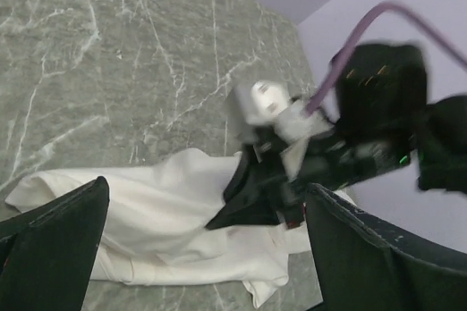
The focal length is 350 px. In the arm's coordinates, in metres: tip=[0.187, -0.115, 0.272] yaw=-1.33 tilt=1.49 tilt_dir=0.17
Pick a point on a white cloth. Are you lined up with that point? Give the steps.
White cloth: pixel (156, 243)
Spot straight below the gripper: (16, 283)
Offset right in the picture ≈ 0.103 m
Offset up in the picture ≈ 0.046 m
Picture right, in the arm's axes = (cos(yaw), sin(yaw)) = (cos(-1.33), sin(-1.33)) = (0.238, -0.971)
Picture up, in the arm's axes = (-sin(yaw), cos(yaw)) = (0.971, 0.238)
Move = offset right * picture right + offset up * picture up = 0.103 * (0.238, -0.971) + 0.046 * (0.971, 0.238) = (0.069, -0.089) m
New position = tip + move = (0.187, -0.115) + (0.069, -0.089) = (0.256, -0.204) m
Distance to move = sqrt(0.069^2 + (-0.089)^2) = 0.113 m
Lined up (within 0.02 m)? 0.113 >= 0.02, so no
